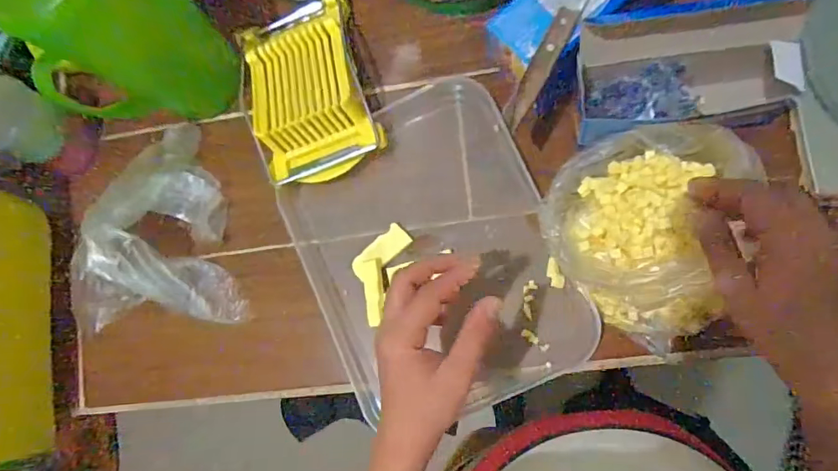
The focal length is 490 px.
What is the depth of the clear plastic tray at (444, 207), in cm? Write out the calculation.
Opposite edges: (377, 112), (507, 399)
True size: about 31.3 cm
Size in the image = sqrt((507 - 377)^2 + (399 - 112)^2) = 315 px
Depth = focal length * true size / size in the image = 490 * 31.3 / 315 = 48.7 cm
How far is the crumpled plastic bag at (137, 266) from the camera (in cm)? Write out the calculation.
Opposite edges: (190, 123), (190, 317)
True size: about 19.9 cm
Size in the image = 317 - 123 = 194 px
Depth = focal length * true size / size in the image = 490 * 19.9 / 194 = 50.3 cm
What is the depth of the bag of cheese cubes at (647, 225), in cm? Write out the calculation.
Opposite edges: (656, 124), (656, 354)
True size: about 19.5 cm
Size in the image = 354 - 124 = 230 px
Depth = focal length * true size / size in the image = 490 * 19.5 / 230 = 41.5 cm
